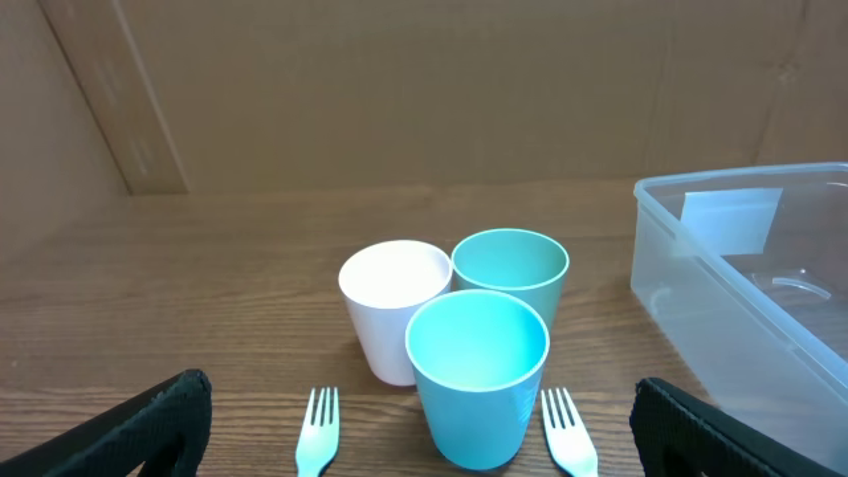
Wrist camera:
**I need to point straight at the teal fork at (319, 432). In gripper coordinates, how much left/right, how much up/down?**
Left: 0.067 m, then down: 0.159 m.

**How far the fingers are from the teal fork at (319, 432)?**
0.211 m.

